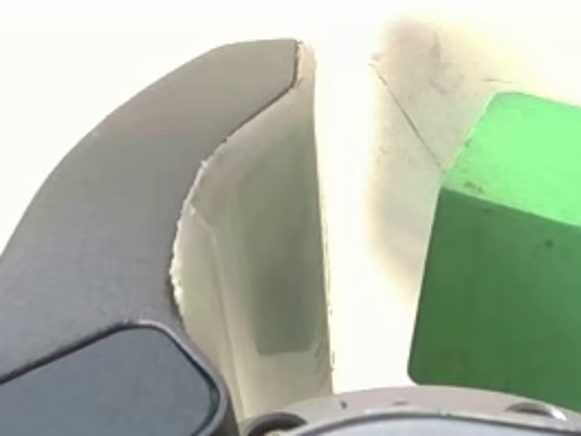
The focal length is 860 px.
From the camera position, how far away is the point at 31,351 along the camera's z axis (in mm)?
74

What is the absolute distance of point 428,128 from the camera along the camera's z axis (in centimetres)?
17.0

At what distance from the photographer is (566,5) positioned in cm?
14.6

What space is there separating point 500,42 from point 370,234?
0.053 meters

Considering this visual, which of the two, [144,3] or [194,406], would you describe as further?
[144,3]

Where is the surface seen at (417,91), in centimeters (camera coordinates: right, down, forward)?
(2.5, -2.5, 16.6)

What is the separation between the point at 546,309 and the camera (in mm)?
130

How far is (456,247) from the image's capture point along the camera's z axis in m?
0.132

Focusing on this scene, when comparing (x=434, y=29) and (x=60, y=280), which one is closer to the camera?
(x=60, y=280)

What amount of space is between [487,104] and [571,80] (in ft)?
0.054

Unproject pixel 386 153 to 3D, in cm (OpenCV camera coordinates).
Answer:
(2.0, -1.4, 17.6)

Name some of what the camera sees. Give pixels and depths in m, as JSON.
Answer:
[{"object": "green cube", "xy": [566, 260], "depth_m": 0.125}]

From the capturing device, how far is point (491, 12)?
152 mm

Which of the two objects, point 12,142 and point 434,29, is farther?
point 12,142

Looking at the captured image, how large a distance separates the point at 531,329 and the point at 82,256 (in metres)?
0.077

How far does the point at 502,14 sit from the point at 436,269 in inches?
1.96

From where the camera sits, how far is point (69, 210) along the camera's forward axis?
0.285 ft

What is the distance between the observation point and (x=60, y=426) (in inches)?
2.69
